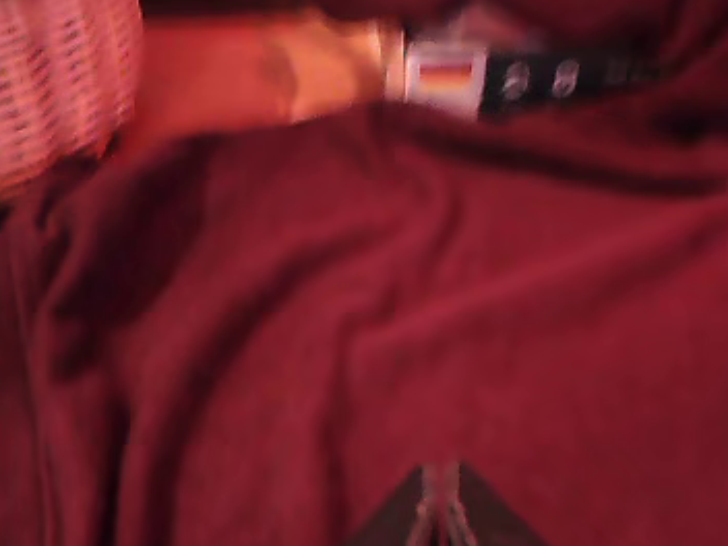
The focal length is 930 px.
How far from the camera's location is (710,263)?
425 millimetres

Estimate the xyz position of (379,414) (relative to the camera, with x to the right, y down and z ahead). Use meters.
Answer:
(0.006, 0.054, 0.354)

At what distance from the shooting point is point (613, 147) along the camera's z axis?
46.4 cm

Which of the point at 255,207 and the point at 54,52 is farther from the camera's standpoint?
the point at 255,207

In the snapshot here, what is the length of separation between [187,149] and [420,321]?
0.146m

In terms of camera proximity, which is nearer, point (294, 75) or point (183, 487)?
point (183, 487)

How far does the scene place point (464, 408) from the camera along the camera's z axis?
1.181ft

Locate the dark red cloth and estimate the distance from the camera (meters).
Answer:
(561,319), 0.395 meters

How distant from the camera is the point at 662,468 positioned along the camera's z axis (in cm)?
34.3

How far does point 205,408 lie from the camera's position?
0.353m

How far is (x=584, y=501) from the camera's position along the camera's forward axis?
1.088 feet

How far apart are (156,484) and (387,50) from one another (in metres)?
0.277

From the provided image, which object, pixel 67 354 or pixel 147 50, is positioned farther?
pixel 147 50

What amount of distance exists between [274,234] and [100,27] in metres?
0.119

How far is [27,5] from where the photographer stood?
37.9cm

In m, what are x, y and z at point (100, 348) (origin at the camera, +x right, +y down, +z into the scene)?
(-0.102, 0.029, 0.366)

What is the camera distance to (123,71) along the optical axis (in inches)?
17.77

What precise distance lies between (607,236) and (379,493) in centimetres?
17.9
